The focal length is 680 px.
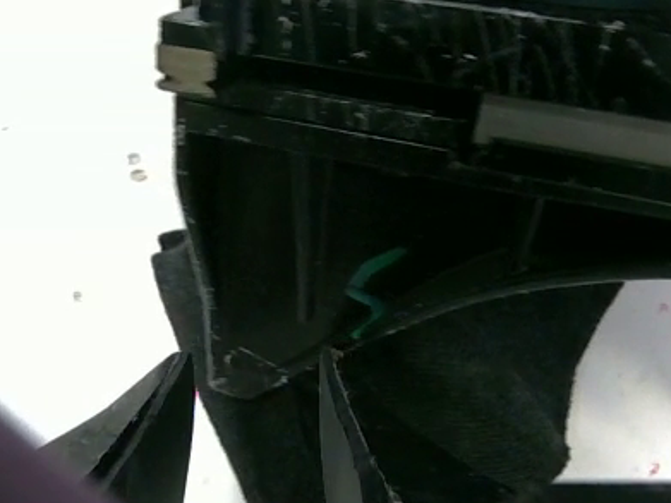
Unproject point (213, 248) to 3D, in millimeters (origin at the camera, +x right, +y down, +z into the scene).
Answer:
(-25, -1, 135)

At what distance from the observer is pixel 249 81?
0.102 meters

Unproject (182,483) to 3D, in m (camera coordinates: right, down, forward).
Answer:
(-0.030, 0.046, 0.131)

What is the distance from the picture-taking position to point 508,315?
166 mm

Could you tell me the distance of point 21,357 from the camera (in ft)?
0.614

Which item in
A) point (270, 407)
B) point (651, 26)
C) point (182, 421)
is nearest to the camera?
point (651, 26)

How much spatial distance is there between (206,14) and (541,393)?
0.117 metres

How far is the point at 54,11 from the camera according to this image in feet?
0.648

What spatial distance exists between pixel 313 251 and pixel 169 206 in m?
0.073

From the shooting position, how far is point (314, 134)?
0.104 meters

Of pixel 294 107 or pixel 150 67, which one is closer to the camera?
pixel 294 107

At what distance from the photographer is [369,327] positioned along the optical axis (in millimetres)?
141

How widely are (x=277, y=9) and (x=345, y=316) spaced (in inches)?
2.76

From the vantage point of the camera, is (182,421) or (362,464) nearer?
(362,464)

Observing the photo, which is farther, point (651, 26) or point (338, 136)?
point (338, 136)

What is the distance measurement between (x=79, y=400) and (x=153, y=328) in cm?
3.0

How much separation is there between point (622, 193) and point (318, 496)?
10.9 cm

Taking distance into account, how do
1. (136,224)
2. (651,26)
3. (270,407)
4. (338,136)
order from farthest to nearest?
(136,224) > (270,407) > (338,136) > (651,26)

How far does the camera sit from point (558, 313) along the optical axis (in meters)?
0.171

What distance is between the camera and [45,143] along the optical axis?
19.3 centimetres

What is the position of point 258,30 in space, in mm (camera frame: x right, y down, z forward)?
(-11, -30, 92)

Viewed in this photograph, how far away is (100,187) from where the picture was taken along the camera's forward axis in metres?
0.192

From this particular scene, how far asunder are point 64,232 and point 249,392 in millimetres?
75
